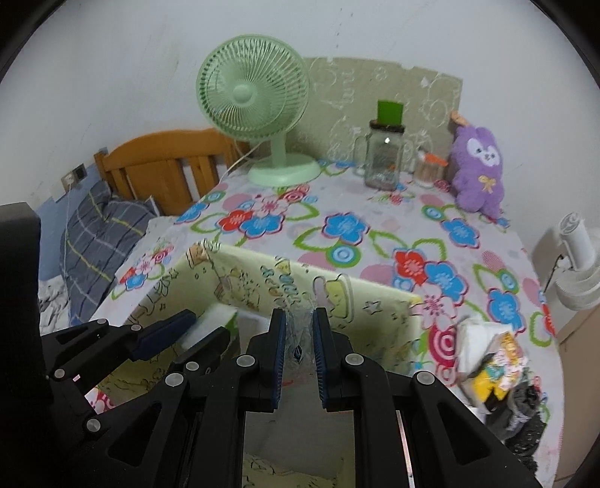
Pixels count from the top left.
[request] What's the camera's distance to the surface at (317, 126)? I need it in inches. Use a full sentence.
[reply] The surface at (317, 126) lies at roughly 20.7 inches from the camera.
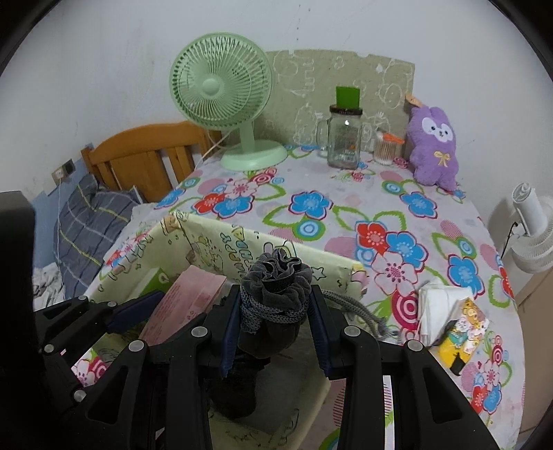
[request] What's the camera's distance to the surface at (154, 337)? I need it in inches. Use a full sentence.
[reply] The surface at (154, 337) lies at roughly 5.0 inches from the camera.
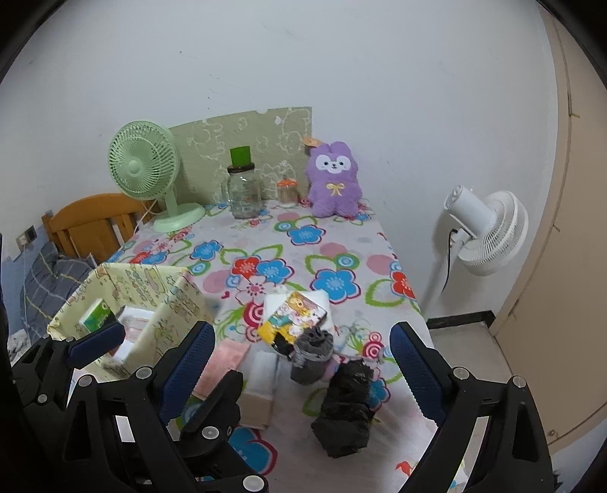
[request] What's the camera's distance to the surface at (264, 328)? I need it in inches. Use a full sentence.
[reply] The surface at (264, 328) lies at roughly 10.2 inches from the camera.
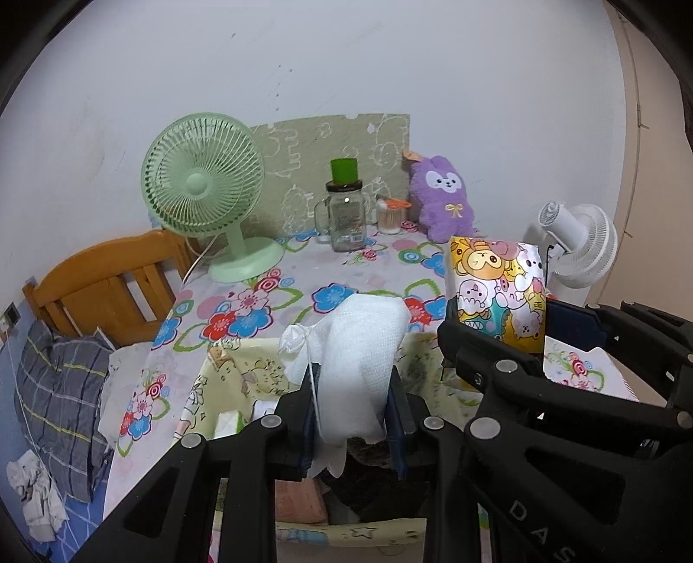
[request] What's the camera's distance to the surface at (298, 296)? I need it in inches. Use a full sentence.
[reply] The surface at (298, 296) lies at roughly 17.0 inches from the camera.
